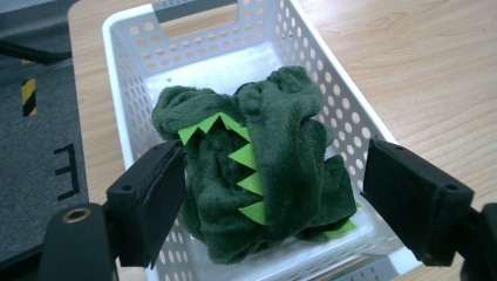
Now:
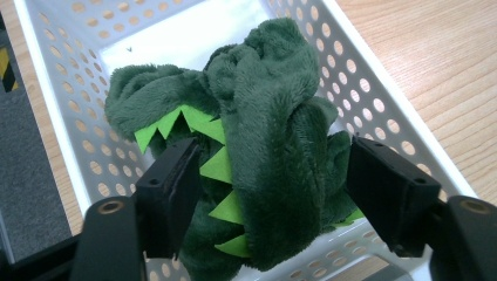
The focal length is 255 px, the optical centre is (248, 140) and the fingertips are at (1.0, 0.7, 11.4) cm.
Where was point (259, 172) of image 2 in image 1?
[279, 150]
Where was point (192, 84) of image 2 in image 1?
[228, 100]
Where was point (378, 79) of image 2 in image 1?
[365, 112]
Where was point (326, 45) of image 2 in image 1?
[327, 88]
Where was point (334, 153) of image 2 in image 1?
[331, 168]
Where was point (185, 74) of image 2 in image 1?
[220, 95]
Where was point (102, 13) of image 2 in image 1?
[156, 50]
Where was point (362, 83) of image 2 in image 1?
[354, 116]
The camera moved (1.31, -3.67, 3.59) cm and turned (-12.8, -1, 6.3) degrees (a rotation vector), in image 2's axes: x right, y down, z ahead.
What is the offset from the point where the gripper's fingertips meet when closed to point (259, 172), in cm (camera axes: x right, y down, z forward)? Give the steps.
Match in image 1: (279, 150)
Lens distortion: small
Corrected for the turn = (279, 150) rotated by (12.8, 1, -6.3) degrees = (282, 89)
Disparity in y = 89 - 172 = -83 px
Pixels from centre = 89 - 140 = -51 px
Depth = (focal length · move down - pixels from centre · move ahead) / disparity = (255 · (-3.67) - (-51) · 3.59) / (-83) = (-935.85 - (-183.09)) / (-83) = -752.76 / (-83) = 9.1 cm
Right of the camera = (x - centre x) · depth / focal length = (259 - 248) · 9.1 / 255 = 0.4 cm
Down from the camera = (y - centre y) · depth / focal length = (172 - 140) · 9.1 / 255 = 1.1 cm
From the fingertips = (right, down, depth) - fingertips = (0.4, 1.1, 9.1) - (1.0, 0.7, 11.4) = (-0.6, 0.4, -2.3) cm
Between the fingers? yes
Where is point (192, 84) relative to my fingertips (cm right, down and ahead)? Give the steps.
Match in image 1: (228, 100)
Lens distortion: small
Corrected for the turn = (228, 100) rotated by (12.8, 1, -6.3) degrees = (224, 41)
Disparity in y = 41 - 84 = -43 px
Pixels from centre = 41 - 140 = -99 px
Depth = (focal length · move down - pixels from centre · move ahead) / disparity = (255 · (-3.67) - (-99) · 3.59) / (-43) = (-935.85 - (-355.41)) / (-43) = -580.44 / (-43) = 13.5 cm
Right of the camera = (x - centre x) · depth / focal length = (192 - 248) · 13.5 / 255 = -3.0 cm
Down from the camera = (y - centre y) · depth / focal length = (84 - 140) · 13.5 / 255 = -3.0 cm
From the fingertips = (right, down, depth) - fingertips = (-3.0, -3.0, 13.5) - (1.0, 0.7, 11.4) = (-4.0, -3.7, 2.1) cm
Between the fingers? no
